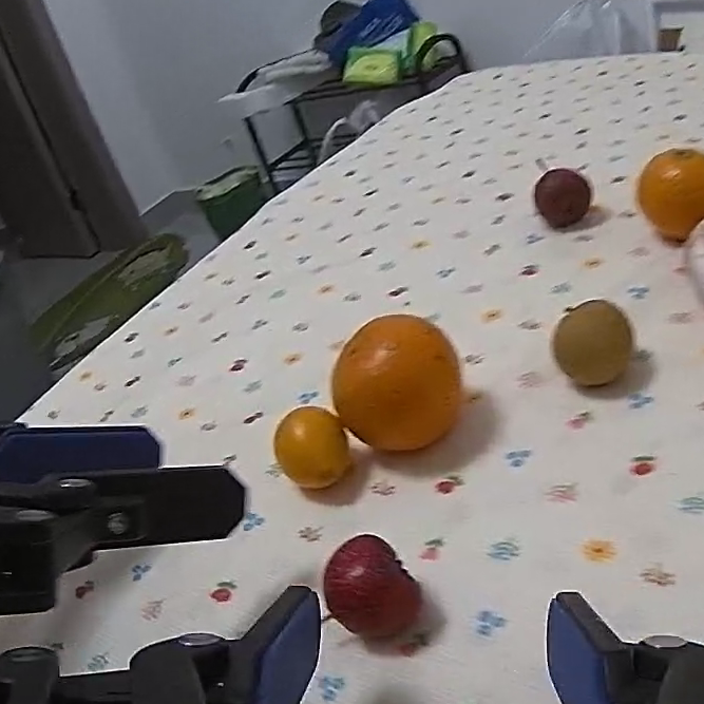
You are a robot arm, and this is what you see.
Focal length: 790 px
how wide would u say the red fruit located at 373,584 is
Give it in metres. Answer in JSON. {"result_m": 0.022}
